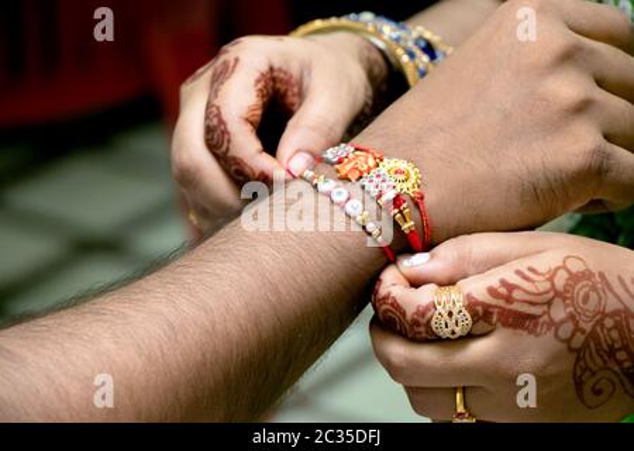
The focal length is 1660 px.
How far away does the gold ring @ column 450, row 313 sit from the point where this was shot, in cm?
I'd say 70.7 cm.
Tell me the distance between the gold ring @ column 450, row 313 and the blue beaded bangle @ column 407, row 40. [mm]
213 mm
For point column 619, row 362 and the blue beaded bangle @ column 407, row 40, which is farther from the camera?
My answer is the blue beaded bangle @ column 407, row 40.
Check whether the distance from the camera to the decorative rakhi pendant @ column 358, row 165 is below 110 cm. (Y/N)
Y.
